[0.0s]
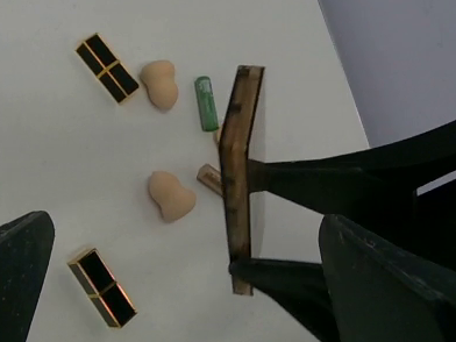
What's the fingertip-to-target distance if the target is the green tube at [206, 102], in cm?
41.5 centimetres.
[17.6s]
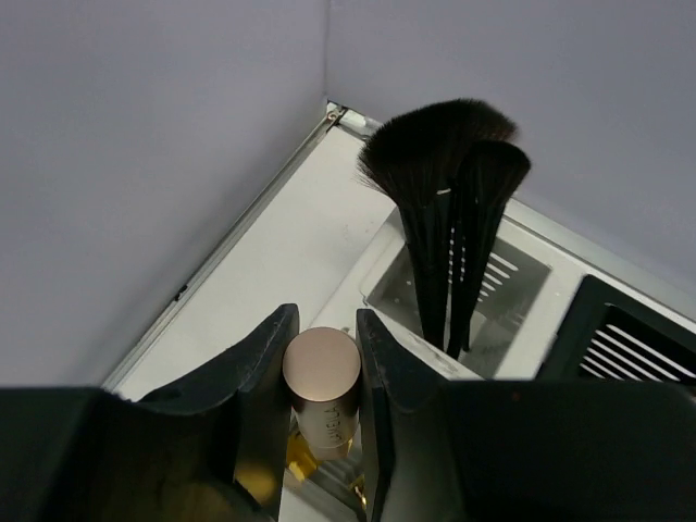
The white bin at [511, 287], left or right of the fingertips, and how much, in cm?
Right by 10.9 centimetres.
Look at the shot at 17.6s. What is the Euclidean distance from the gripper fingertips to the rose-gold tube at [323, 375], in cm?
4.0 centimetres.
